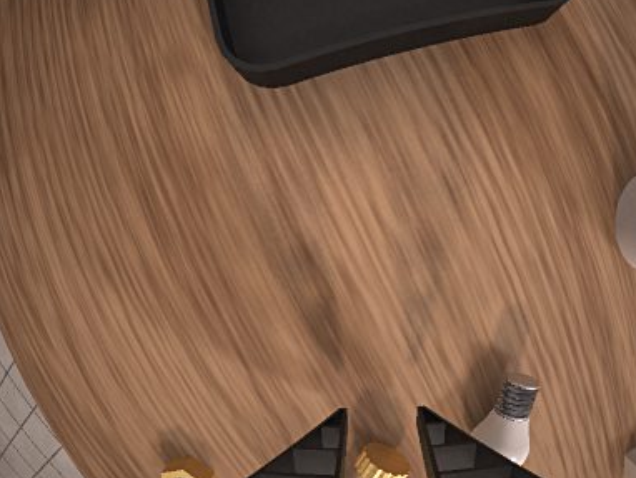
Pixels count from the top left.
Measured at the fingertips, my distance to the bolt is 24 millimeters.
Measured at the fingertips, my distance to the bulb is 55 millimeters.
Measured at the fingertips, my distance to the point at (490, 134) is 129 millimeters.
